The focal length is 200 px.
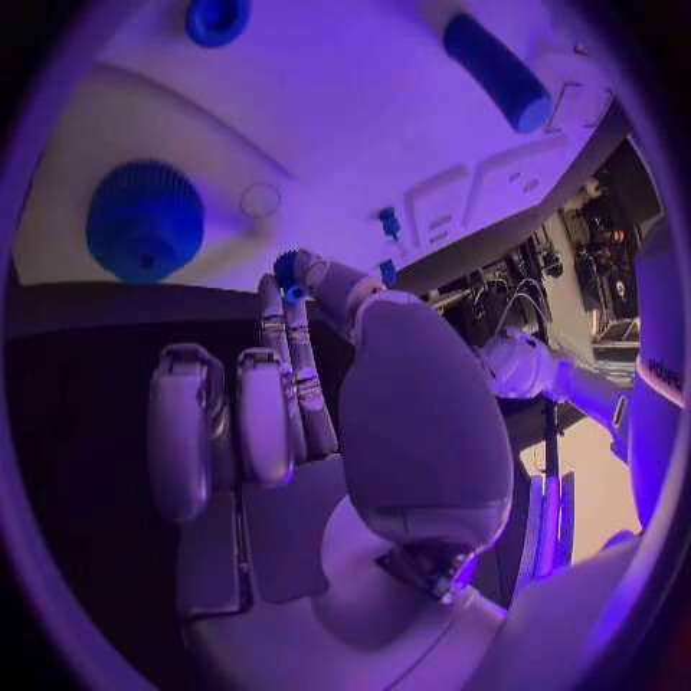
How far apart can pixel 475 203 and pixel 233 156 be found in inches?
8.48

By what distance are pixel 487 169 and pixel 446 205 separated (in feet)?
0.15

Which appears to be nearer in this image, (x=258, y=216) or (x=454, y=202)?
(x=258, y=216)

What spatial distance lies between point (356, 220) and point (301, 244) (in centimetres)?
4.9

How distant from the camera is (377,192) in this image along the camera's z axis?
0.12 m

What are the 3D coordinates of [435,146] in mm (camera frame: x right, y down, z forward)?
(61, -102, 90)

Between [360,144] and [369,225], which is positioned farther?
[369,225]

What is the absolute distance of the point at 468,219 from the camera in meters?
0.18

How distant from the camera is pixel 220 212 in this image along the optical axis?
0.09 m

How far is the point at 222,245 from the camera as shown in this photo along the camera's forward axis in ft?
0.37

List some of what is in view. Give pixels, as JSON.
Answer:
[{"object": "blue gear", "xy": [143, 219]}]

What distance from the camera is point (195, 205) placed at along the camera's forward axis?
66 mm

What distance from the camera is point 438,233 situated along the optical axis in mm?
197

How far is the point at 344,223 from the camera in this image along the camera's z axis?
14.8 cm

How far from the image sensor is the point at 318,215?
0.420ft

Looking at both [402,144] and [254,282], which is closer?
[402,144]

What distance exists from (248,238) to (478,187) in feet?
0.66

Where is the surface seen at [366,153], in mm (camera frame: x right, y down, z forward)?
(14, -85, 88)
